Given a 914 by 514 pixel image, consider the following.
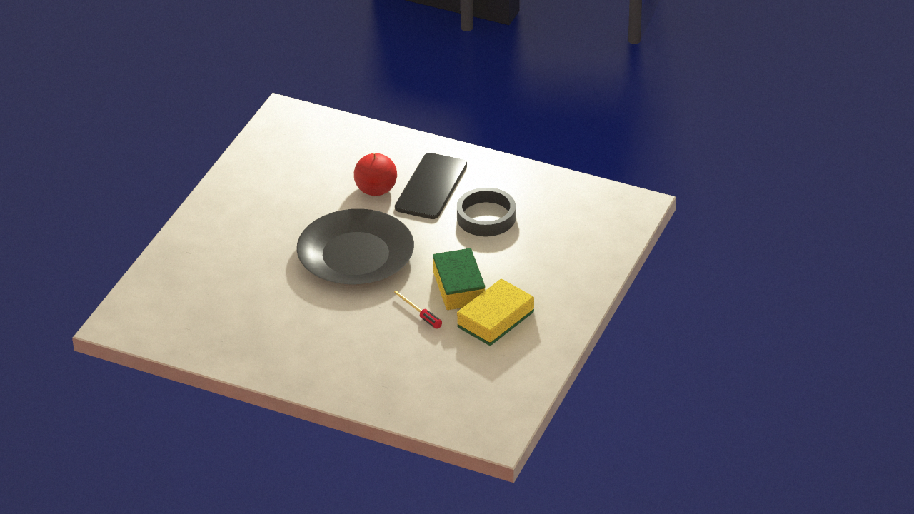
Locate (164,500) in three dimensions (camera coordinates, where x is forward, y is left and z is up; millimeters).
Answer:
(4831, 537, -446)

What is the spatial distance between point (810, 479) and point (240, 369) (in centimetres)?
138.1

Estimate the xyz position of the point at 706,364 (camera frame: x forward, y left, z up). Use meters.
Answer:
(5.088, -0.482, -0.208)

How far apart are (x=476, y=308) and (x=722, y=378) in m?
1.23

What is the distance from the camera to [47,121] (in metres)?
5.71

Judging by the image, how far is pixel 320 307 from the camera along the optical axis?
399.5 cm

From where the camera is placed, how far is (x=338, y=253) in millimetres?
4084

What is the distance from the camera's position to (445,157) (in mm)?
4258

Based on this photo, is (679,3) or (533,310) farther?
(679,3)

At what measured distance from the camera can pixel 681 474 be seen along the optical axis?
4861mm

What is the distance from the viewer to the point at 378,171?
13.633 ft

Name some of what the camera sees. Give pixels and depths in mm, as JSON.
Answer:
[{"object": "plate", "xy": [355, 246], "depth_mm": 4097}]

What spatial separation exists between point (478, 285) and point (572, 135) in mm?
1716

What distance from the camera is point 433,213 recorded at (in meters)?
4.15

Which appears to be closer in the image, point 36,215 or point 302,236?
point 302,236

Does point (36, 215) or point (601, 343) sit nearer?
point (601, 343)

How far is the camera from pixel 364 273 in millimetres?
4048

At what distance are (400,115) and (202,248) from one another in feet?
5.42
